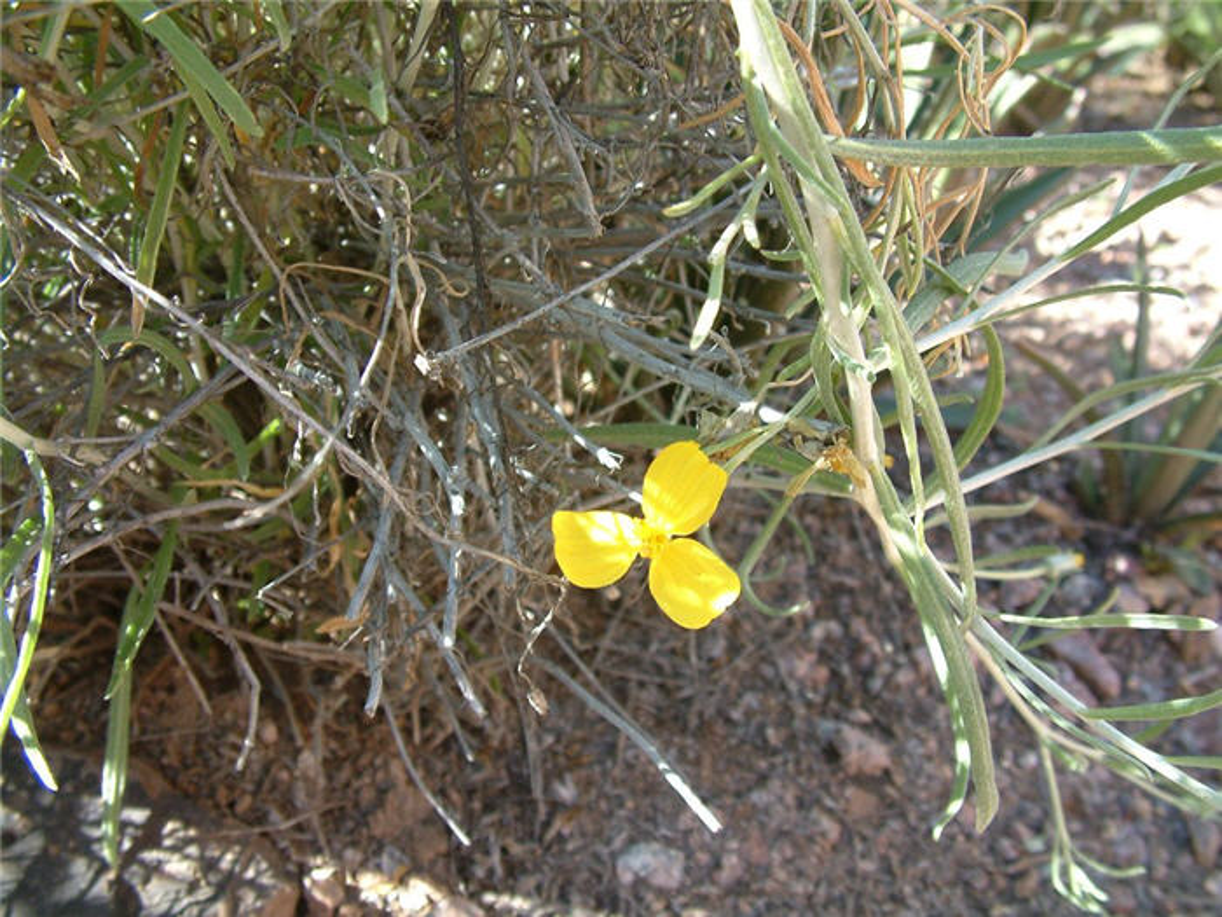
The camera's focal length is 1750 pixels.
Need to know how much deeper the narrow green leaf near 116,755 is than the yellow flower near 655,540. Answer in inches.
2.2

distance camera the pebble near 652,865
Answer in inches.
16.0

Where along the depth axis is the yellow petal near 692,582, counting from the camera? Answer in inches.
11.5

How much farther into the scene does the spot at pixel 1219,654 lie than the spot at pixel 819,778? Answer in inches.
2.6

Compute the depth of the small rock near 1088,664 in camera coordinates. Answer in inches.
19.3

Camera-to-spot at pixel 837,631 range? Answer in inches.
18.5

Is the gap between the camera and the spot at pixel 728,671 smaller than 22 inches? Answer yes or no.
Yes.

